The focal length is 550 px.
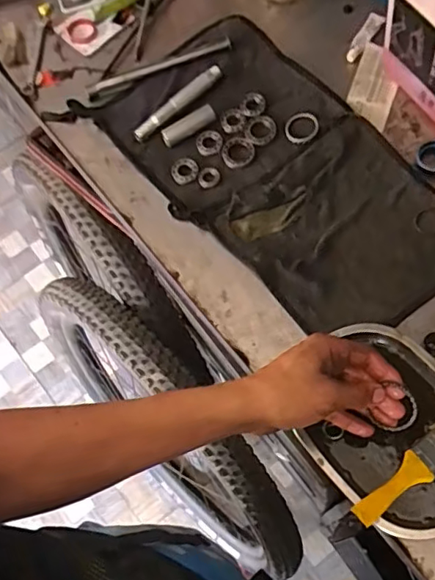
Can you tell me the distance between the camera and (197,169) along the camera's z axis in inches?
26.75

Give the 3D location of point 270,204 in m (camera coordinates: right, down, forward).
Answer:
(0.063, -0.089, 0.646)

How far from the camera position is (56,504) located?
43.6cm

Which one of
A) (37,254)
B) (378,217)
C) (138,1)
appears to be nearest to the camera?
(378,217)

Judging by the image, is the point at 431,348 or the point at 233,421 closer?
the point at 233,421

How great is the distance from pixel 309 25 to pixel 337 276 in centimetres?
33.0

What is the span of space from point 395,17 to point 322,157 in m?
0.150

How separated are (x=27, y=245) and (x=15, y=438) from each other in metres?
1.344

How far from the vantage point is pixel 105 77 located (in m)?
0.748

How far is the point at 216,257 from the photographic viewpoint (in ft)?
2.070

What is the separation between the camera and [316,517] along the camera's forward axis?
48.79 inches

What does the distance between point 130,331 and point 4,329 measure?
34.80 inches

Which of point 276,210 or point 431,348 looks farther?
point 276,210

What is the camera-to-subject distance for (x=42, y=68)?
2.523 feet

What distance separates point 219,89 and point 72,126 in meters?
0.175

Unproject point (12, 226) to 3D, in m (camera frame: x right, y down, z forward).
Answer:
(-0.548, -0.151, 1.730)

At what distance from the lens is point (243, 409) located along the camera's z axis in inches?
17.04

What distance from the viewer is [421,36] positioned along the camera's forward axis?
59.9 cm

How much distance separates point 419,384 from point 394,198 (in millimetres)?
215

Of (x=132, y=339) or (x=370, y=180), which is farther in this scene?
(x=132, y=339)

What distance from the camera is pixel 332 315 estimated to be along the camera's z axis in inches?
22.91

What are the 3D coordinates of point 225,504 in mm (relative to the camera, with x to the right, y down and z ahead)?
(18, 522, 1283)

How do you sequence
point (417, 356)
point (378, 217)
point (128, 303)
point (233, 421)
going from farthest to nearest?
point (128, 303) → point (378, 217) → point (417, 356) → point (233, 421)
